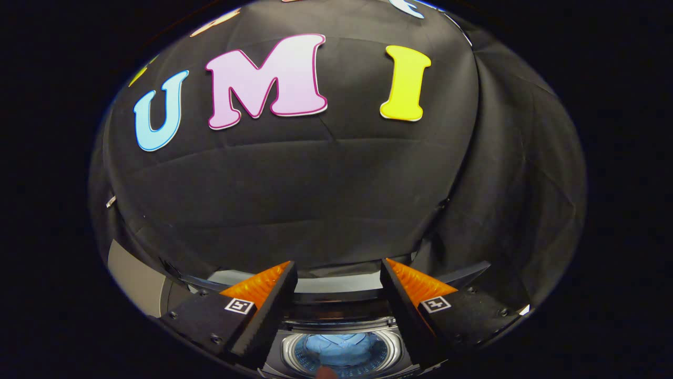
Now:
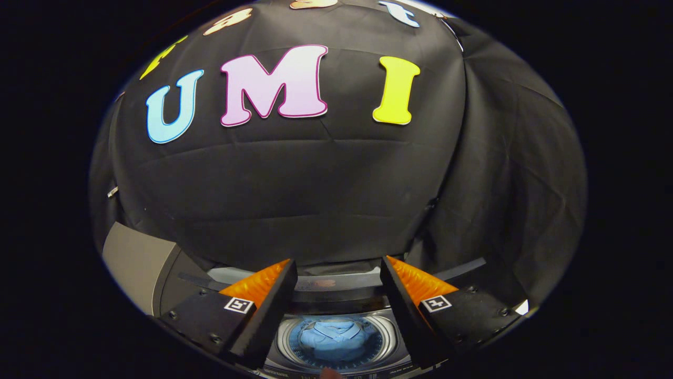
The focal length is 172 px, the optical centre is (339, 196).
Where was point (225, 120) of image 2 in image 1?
[213, 122]
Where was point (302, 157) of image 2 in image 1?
[301, 159]
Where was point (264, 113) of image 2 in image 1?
[255, 113]
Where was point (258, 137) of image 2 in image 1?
[251, 140]
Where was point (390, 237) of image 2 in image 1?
[397, 239]
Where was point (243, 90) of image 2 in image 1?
[230, 89]
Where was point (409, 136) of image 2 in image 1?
[421, 134]
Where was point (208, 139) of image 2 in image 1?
[197, 144]
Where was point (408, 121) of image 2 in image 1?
[419, 117]
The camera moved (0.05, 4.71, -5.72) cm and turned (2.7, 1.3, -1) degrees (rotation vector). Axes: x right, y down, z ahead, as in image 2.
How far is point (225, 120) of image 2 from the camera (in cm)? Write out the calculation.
In image 1: (213, 122)
Lens distortion: too large to triangulate
Depth by eye ≈ 42.4 cm
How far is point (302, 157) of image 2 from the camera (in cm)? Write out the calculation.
In image 1: (301, 159)
Lens distortion: too large to triangulate
Depth by eye ≈ 54.9 cm
